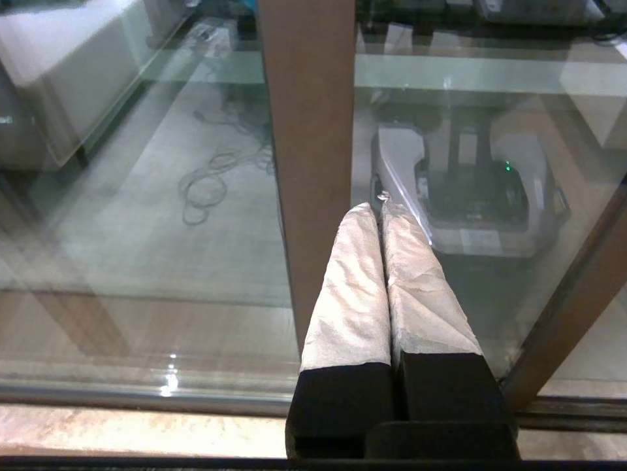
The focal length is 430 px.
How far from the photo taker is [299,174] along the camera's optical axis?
441mm

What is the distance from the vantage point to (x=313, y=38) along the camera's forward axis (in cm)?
34.1

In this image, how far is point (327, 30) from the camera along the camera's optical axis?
1.100 feet

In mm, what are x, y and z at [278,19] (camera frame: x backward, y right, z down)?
(-330, -27, -165)

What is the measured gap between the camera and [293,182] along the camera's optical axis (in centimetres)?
44.7

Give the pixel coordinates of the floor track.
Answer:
(626, 416)

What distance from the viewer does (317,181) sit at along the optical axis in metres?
0.45

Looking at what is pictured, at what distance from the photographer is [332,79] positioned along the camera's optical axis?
1.198 feet

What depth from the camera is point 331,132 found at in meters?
0.40

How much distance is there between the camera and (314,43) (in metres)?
0.34

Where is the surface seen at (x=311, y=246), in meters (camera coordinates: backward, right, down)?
(-0.519, -0.002, 0.013)
